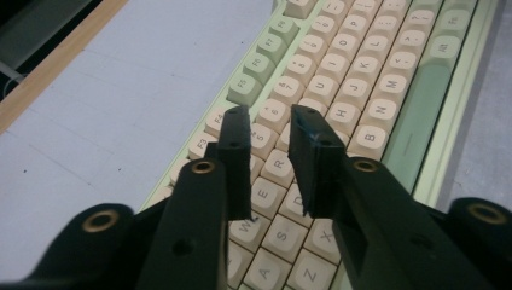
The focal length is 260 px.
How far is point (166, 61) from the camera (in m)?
0.264
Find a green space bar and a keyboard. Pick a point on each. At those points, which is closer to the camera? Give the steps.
Green space bar: at (407, 145), depth ~ 13.3 cm
Keyboard: at (372, 61), depth ~ 16.1 cm
Comparison: 13.3 < 16.1
Answer: green space bar
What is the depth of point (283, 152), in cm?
14.6
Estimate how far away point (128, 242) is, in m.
0.058
